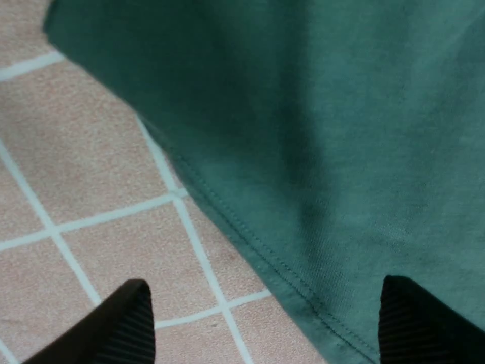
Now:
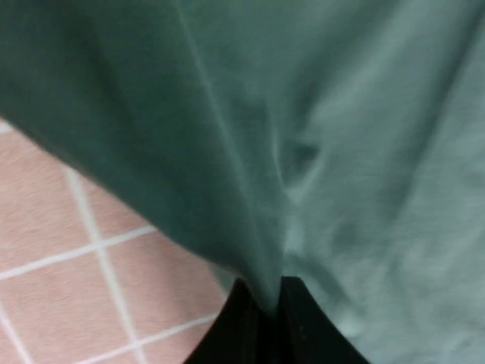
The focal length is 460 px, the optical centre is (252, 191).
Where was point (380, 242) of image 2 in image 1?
out of view
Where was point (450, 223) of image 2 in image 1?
out of view
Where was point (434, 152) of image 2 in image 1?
out of view
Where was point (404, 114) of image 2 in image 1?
out of view
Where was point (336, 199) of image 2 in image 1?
out of view
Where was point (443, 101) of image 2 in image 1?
out of view
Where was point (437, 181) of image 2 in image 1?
out of view
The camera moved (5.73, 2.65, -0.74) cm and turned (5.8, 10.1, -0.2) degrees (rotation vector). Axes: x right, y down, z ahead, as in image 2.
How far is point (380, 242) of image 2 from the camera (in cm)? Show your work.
Match in image 1: out of view, so can't triangulate
Estimated depth ≈ 15.1 cm
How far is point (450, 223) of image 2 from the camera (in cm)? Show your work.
Match in image 1: out of view, so can't triangulate
Estimated depth ≈ 15.3 cm
